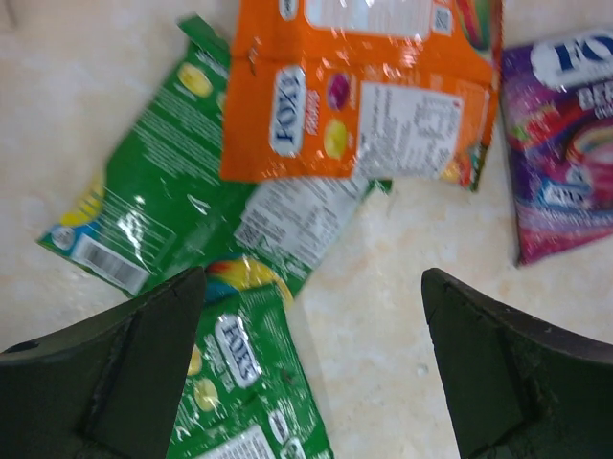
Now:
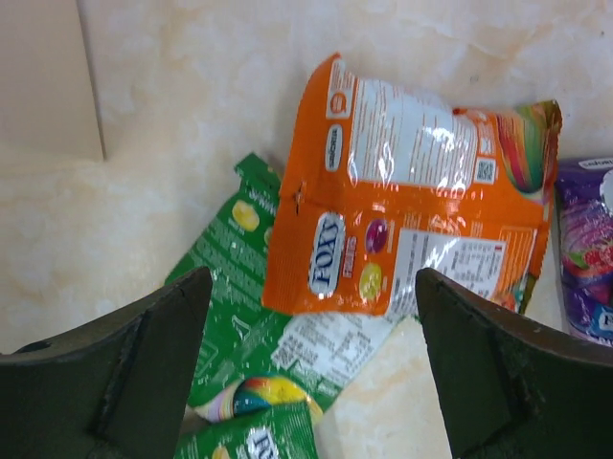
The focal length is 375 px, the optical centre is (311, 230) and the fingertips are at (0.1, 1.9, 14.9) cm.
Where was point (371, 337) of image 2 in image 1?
[336, 213]
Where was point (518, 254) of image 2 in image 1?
[473, 114]
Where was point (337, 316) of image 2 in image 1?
[302, 186]
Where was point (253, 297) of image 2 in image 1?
[209, 170]
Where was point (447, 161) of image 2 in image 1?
[405, 6]
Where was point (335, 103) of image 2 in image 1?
out of view
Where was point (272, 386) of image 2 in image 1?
[238, 270]
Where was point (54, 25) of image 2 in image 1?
out of view
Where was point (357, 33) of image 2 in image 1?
out of view
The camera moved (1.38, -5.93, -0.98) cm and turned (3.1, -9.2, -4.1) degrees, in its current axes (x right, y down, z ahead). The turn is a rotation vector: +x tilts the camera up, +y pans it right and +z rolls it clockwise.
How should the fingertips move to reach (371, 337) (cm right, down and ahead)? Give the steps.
Same point in image 1: (336, 213)
Lens distortion: small
Without the rotation = (336, 213) rotated by (-3.1, 9.2, 4.1) degrees = (398, 237)
Parallax in y = 237 - 337 = -100 px
Pixels from centre = 237 - 230 = 7 px
Depth = (focal length * move down - pixels from centre * move ahead) / parallax = (375 * (-5.93) - 7 * (-0.98)) / (-100) = (-2223.75 - (-6.86)) / (-100) = -2216.89 / (-100) = 22.2 cm
Right of the camera = (x - centre x) * depth / focal length = (371 - 311) * 22.2 / 375 = 3.6 cm
Down from the camera = (y - centre y) * depth / focal length = (337 - 230) * 22.2 / 375 = 6.3 cm
From the fingertips = (right, down, depth) - fingertips = (3.6, 6.3, 22.2) - (0.1, 1.9, 14.9) = (3.5, 4.4, 7.3) cm
Between the fingers? no
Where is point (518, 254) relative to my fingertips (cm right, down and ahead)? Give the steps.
Same point in image 1: (473, 114)
Lens distortion: small
Without the rotation = (473, 114) rotated by (-3.1, 9.2, 4.1) degrees = (555, 141)
Parallax in y = 141 - 254 = -113 px
Pixels from centre = 141 - 230 = -89 px
Depth = (focal length * move down - pixels from centre * move ahead) / parallax = (375 * (-5.93) - (-89) * (-0.98)) / (-113) = (-2223.75 - 87.22) / (-113) = -2310.97 / (-113) = 20.5 cm
Right of the camera: about 11.5 cm
Down from the camera: about 1.4 cm
From the fingertips = (right, down, depth) - fingertips = (11.5, 1.4, 20.5) - (0.1, 1.9, 14.9) = (11.4, -0.5, 5.6) cm
Between the fingers? no
